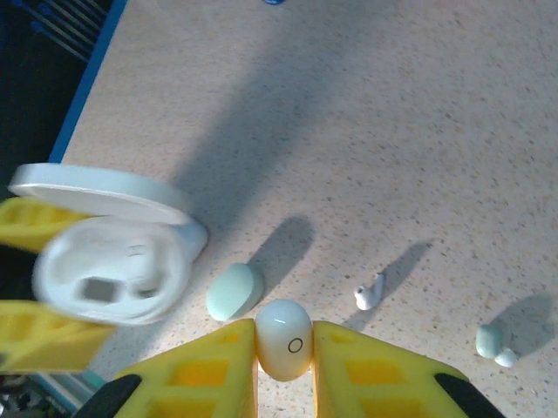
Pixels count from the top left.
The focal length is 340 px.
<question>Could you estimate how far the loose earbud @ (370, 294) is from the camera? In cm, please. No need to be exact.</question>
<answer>It's about 27 cm away.</answer>
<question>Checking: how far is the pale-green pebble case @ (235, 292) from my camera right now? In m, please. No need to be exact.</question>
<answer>The depth is 0.31 m.</answer>
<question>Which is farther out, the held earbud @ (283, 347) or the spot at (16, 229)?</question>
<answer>The spot at (16, 229) is more distant.</answer>
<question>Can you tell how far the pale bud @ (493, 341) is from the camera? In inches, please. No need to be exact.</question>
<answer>Looks like 9 in.</answer>
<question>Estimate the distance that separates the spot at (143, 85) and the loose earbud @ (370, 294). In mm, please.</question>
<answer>About 481 mm, straight-line.</answer>
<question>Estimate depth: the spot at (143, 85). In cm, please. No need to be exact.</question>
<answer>54 cm from the camera.</answer>
